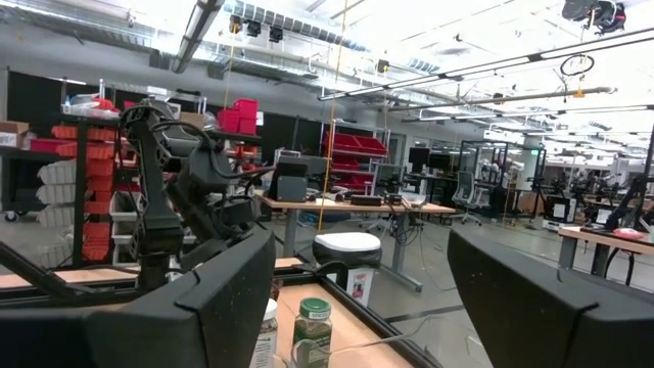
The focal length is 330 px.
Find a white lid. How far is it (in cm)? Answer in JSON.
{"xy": [343, 241], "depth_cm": 217.7}
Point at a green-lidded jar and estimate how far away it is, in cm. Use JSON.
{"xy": [312, 321], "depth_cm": 45.5}
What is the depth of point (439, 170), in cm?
562.8
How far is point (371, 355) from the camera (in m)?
0.547
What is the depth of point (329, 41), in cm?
440.2
